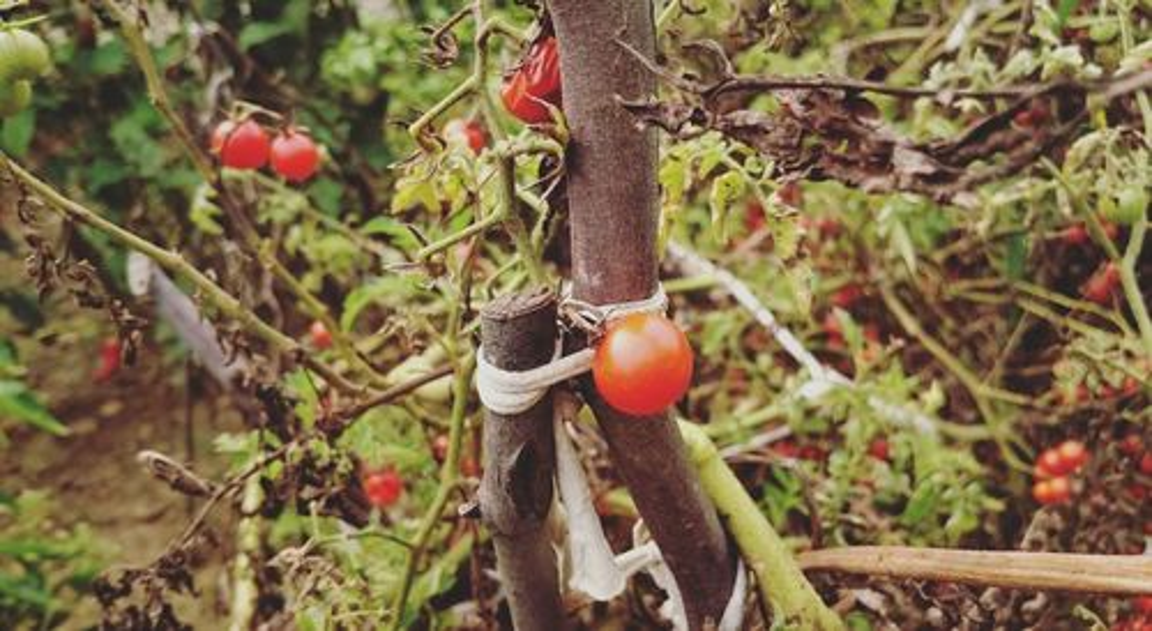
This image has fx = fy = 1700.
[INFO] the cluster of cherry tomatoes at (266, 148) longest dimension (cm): 4.9
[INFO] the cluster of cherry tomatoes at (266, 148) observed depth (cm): 76.9
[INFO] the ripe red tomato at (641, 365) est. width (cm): 2.9
